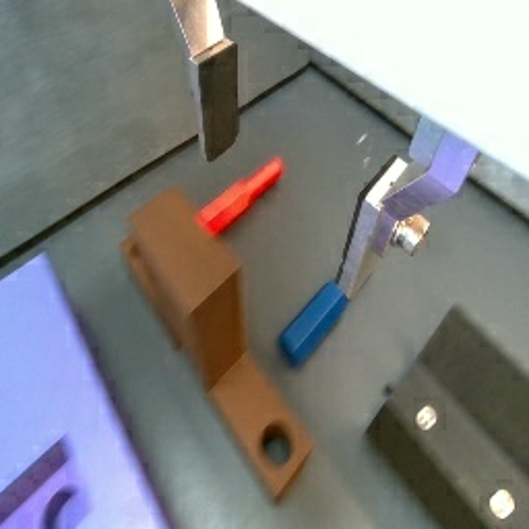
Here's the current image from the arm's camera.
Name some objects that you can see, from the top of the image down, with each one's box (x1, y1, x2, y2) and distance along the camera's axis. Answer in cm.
- purple plastic part: [374, 132, 477, 256]; 9.0 cm
- red plastic peg: [196, 157, 285, 236]; 28.2 cm
- brown bracket: [122, 190, 312, 500]; 15.3 cm
- purple plastic part: [0, 256, 169, 529]; 17.6 cm
- black metal bracket: [368, 308, 529, 529]; 21.2 cm

